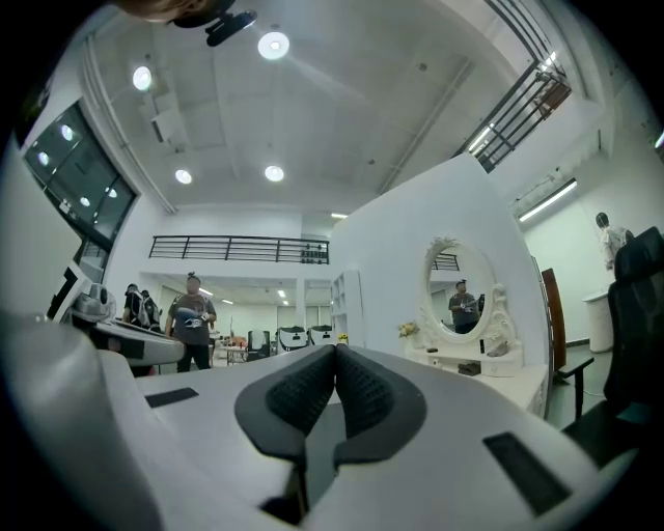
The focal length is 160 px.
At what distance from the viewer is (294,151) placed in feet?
13.574

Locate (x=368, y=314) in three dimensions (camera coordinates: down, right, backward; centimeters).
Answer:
(66.4, 44.5, -208.0)

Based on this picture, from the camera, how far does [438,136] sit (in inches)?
143.01

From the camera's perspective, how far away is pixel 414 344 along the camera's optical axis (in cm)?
115.2

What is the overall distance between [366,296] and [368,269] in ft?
1.252

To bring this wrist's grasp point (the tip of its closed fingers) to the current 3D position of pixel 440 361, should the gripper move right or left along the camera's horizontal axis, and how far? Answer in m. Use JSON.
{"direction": "right", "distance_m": 0.678}

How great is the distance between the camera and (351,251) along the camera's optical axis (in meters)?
2.867

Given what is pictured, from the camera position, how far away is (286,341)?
3012 millimetres

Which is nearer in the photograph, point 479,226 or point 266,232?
point 479,226

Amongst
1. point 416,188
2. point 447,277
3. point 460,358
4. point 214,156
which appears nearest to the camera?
point 460,358

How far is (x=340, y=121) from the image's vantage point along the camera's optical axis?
343.4cm

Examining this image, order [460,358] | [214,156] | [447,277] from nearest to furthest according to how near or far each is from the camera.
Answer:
[460,358], [447,277], [214,156]

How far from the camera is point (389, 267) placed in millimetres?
1686

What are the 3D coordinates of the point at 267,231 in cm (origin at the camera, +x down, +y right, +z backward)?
(-108.1, -216.7, -466.9)

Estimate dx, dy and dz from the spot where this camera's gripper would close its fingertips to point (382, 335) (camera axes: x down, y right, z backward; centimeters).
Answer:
(76.0, 54.6, -161.8)

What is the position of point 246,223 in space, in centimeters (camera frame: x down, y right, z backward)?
(-137.6, -289.2, -460.0)

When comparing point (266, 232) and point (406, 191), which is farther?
point (266, 232)

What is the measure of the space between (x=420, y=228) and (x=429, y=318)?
74.7cm

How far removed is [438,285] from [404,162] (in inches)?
212.37

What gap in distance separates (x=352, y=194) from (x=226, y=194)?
455.8 cm

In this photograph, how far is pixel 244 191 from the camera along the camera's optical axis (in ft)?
15.645

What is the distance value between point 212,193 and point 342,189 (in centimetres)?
481.6

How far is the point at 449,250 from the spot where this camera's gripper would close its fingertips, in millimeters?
1185

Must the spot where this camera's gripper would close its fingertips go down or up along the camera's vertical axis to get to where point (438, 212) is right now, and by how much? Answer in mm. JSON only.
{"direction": "up", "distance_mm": 467}

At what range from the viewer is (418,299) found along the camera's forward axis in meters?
1.233

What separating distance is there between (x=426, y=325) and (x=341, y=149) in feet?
16.932

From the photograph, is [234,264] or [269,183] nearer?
[234,264]
